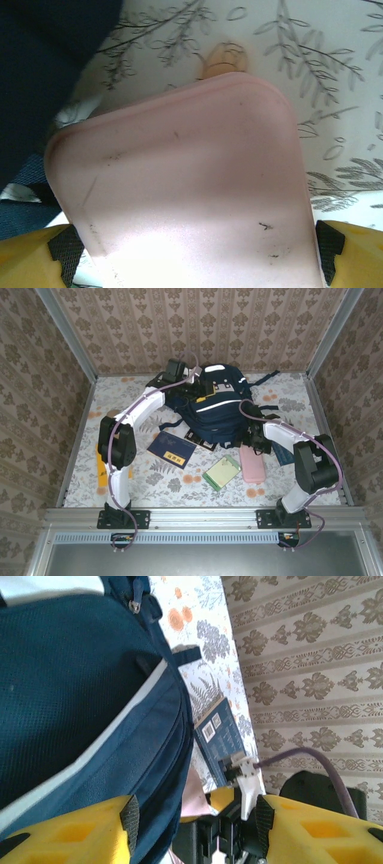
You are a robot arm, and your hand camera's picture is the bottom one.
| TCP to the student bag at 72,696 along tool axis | 105 mm |
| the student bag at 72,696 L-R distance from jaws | left 99 mm |
